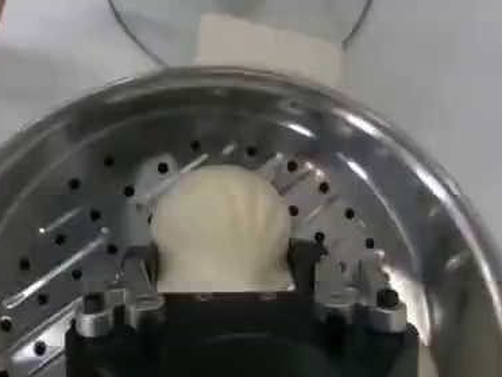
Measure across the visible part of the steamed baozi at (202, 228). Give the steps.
Actual span ≈ 6.2 cm
Edges: (151, 230), (290, 227)
Span in pixels = √((290 − 151)² + (230 − 227)²) = 139 px
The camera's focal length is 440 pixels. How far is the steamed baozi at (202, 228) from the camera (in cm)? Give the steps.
Distance = focal length × actual span ÷ span in pixels = 440 × 6.2 ÷ 139 = 19.6 cm
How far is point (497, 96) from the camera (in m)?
0.448
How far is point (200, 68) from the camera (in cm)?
20.5
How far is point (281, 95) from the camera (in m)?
0.212
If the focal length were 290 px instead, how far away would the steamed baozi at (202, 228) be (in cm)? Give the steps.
Distance = focal length × actual span ÷ span in pixels = 290 × 6.2 ÷ 139 = 12.9 cm
